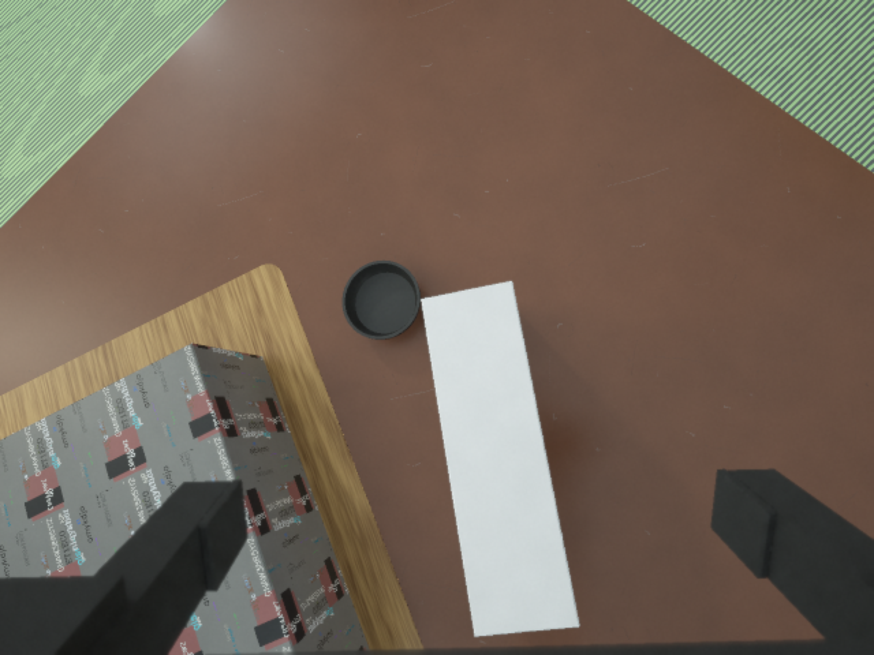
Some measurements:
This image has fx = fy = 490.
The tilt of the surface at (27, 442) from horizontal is 0 degrees.
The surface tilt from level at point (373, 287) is 0 degrees.
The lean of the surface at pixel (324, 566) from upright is 0 degrees.
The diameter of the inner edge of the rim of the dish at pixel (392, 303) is 5.3 cm.
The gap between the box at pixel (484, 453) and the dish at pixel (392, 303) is 1.6 cm.
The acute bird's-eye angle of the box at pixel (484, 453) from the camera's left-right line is 81 degrees.
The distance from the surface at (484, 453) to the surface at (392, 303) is 14.1 cm.
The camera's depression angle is 76 degrees.
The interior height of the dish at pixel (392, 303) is 1.2 cm.
